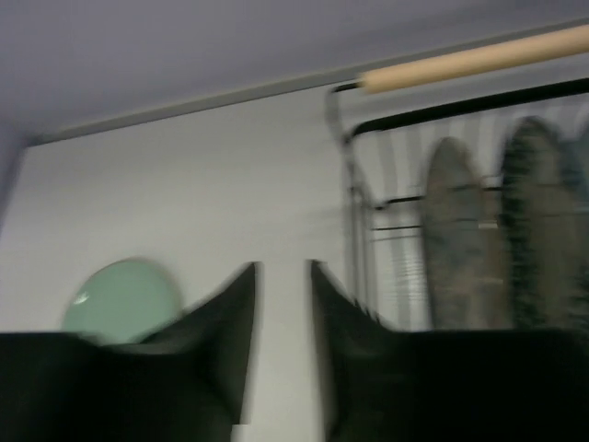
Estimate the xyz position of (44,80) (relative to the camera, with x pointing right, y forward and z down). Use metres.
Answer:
(-0.418, 0.597, -0.237)

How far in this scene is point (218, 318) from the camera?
0.088 meters

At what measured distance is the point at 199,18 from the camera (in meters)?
0.493

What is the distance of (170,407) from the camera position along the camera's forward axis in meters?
0.056

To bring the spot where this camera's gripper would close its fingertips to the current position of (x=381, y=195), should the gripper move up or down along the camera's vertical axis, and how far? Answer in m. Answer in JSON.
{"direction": "up", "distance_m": 0.054}

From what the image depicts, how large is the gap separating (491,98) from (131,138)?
56.5cm

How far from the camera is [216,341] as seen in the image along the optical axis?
0.076m

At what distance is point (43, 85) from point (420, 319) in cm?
68.9

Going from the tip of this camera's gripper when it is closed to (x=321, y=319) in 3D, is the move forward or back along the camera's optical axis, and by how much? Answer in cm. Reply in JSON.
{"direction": "back", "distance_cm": 5.9}

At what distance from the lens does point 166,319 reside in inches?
18.41

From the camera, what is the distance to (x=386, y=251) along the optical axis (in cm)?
43.0

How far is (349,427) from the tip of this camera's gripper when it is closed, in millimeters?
91

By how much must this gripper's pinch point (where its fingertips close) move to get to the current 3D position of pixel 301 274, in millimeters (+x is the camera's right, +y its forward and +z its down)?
(11, 301, 44)

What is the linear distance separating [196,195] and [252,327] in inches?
17.36

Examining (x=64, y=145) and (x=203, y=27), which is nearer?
(x=203, y=27)

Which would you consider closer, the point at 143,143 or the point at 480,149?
the point at 480,149

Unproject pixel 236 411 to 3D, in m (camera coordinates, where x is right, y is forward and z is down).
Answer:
(-0.016, 0.096, 0.050)

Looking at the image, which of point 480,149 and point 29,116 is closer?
point 480,149

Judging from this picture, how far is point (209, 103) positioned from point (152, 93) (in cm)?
10.6

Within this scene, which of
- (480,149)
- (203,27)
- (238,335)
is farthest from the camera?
(203,27)

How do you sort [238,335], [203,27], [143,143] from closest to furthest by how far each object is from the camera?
1. [238,335]
2. [203,27]
3. [143,143]

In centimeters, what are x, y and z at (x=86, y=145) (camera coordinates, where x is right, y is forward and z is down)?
(-38.6, 66.3, -14.4)

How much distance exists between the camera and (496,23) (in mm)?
484

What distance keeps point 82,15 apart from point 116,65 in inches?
3.51

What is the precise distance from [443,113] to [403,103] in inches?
8.42

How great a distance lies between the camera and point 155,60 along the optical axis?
562 mm

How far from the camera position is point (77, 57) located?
55.3 centimetres
